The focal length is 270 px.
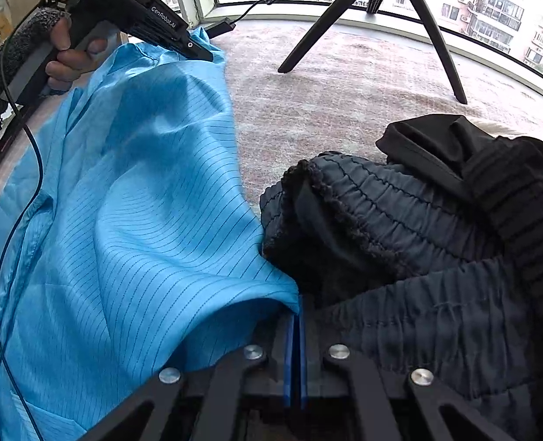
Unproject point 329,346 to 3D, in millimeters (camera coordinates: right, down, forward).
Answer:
(18, 40, 77)

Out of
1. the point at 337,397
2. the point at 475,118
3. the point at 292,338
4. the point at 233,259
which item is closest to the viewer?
the point at 337,397

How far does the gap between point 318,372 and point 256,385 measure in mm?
18

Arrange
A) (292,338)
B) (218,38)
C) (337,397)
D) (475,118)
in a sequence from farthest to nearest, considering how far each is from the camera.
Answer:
1. (218,38)
2. (475,118)
3. (292,338)
4. (337,397)

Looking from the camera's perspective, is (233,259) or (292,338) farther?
(233,259)

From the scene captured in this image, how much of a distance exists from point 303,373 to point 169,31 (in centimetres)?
26.7

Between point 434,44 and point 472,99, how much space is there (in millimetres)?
77

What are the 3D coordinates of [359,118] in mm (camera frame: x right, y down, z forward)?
(72, -85, 206)

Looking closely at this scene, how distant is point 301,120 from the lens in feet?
0.696

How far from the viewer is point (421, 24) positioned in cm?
28.3

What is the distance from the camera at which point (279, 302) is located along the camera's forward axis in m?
0.100

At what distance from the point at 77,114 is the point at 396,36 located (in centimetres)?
42.9

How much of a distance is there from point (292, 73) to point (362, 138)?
0.378ft

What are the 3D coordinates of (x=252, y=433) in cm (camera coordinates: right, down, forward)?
(-1.3, 11.3, 11.1)

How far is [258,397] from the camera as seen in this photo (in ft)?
0.201

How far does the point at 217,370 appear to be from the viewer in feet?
0.215

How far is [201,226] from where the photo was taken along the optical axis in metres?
0.131

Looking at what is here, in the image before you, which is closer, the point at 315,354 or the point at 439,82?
the point at 315,354

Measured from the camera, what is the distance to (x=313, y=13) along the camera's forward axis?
316 mm

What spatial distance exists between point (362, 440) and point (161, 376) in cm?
5.6

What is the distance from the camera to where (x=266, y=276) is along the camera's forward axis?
113 millimetres

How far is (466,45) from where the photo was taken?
261mm

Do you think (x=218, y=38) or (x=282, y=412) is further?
(x=218, y=38)
